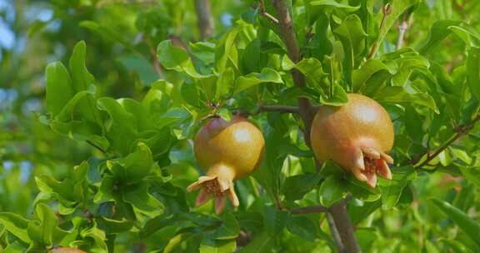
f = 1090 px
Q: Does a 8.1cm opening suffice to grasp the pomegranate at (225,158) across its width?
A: Yes
